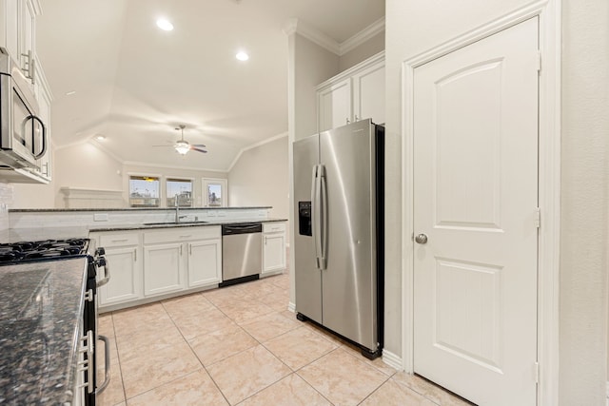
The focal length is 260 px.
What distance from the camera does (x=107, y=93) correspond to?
435 cm

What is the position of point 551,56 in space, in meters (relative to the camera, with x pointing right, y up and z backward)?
(1.15, 0.68, -1.23)

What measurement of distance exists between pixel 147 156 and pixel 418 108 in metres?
8.33

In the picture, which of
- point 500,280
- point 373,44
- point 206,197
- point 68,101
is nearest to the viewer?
point 500,280

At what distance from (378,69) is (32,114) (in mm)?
2374

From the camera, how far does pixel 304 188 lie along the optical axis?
2.48m

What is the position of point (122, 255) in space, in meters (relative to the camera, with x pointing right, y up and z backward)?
(-1.93, -0.55, -2.79)

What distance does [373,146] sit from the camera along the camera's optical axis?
1905mm

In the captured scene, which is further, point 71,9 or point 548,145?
point 71,9

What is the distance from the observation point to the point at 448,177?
1.58 meters

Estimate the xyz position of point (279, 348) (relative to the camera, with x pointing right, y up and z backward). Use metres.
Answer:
(-0.20, -1.15, -2.09)

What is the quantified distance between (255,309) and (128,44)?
3.47 m

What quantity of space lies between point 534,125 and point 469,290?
36.2 inches

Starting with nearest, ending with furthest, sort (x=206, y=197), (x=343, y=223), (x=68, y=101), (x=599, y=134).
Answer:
(x=599, y=134)
(x=343, y=223)
(x=68, y=101)
(x=206, y=197)

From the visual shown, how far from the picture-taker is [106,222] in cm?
310

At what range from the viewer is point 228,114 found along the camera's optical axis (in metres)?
5.56

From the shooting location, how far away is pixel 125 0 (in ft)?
8.16

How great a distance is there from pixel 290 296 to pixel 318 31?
9.36ft

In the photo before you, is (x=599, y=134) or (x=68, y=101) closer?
(x=599, y=134)

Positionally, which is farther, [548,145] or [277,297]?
[277,297]

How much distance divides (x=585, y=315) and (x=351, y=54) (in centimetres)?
299

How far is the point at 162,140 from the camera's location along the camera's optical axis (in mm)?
7164

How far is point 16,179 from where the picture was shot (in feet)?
7.18
